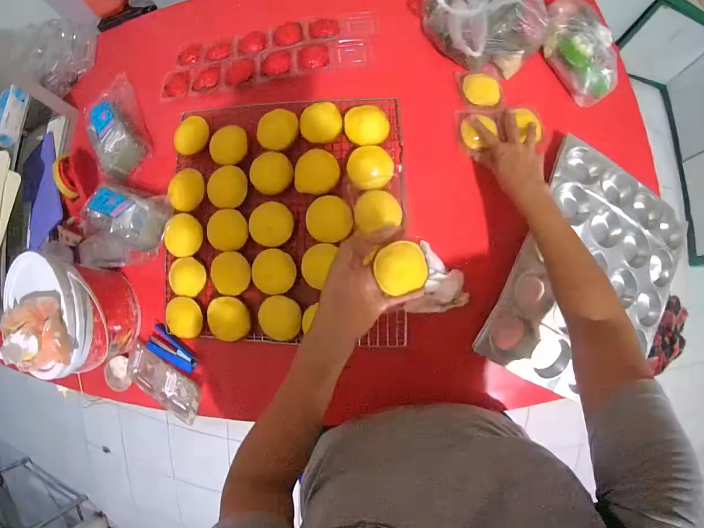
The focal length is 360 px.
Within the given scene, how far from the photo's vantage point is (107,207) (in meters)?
0.482

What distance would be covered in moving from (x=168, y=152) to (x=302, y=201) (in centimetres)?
27.5

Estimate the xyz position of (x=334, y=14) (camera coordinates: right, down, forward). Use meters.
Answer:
(-0.041, -0.493, 0.577)

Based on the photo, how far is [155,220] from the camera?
1.693ft

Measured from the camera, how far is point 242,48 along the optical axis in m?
0.573

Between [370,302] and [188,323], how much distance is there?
308 millimetres

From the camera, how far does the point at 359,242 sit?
0.410 metres

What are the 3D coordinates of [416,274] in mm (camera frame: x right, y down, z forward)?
(76, 13, 413)

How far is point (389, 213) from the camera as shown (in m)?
0.503

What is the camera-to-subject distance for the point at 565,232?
0.366m

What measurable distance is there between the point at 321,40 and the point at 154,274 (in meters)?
0.515

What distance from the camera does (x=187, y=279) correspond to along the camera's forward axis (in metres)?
0.521

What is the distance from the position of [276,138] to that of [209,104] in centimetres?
17.7

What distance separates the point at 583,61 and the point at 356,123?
45.1cm

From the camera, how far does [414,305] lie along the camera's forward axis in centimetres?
50.2

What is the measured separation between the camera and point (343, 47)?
1.825 ft

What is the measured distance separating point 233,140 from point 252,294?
25.8cm

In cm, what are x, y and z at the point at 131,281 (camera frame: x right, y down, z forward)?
(-38.9, 3.6, 53.8)
